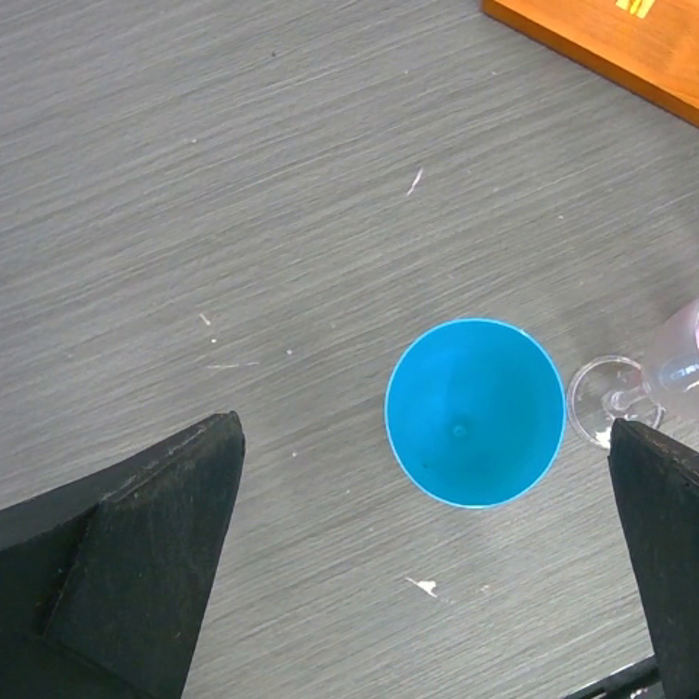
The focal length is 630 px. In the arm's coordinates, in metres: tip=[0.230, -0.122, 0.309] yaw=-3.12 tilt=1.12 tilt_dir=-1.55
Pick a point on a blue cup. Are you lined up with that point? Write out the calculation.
Blue cup: pixel (475, 386)
Where the gripper would land if lowered vertically: (429, 483)
Offset right in the image ~ 0.027 m
Offset up in the image ~ 0.052 m
Image right, in the arm's axes = (cos(yaw), sin(yaw)) = (cos(-3.12), sin(-3.12)) = (-1.000, -0.022)
Image up, in the arm's axes = (-sin(yaw), cos(yaw)) = (0.022, -1.000)
Move = offset right * image right + offset up * image up = 0.027 * (-1.000, -0.022) + 0.052 * (0.022, -1.000) = (-0.026, -0.053) m
New position = tip + move = (0.230, -0.122) + (-0.026, -0.053) = (0.204, -0.175) m
Distance to move = sqrt((-0.026)**2 + (-0.053)**2) = 0.059 m
Lined up (within 0.02 m)? 0.059 >= 0.02, so no
